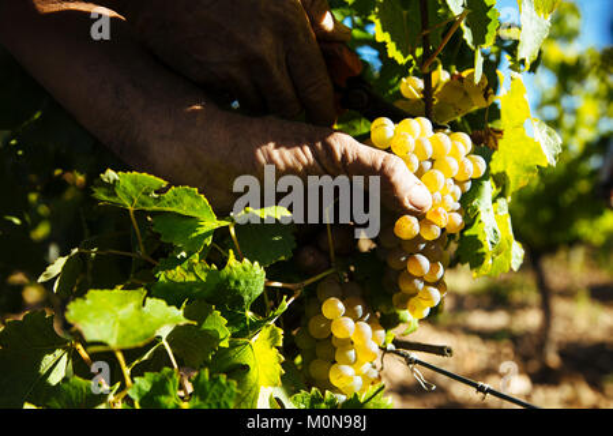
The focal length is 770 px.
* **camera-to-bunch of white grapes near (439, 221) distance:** 0.655m.
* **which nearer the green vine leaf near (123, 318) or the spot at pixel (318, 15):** The green vine leaf near (123, 318).
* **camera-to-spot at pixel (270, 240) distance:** 0.648m.
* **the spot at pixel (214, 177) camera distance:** 0.655m.
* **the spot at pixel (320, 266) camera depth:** 0.696m.
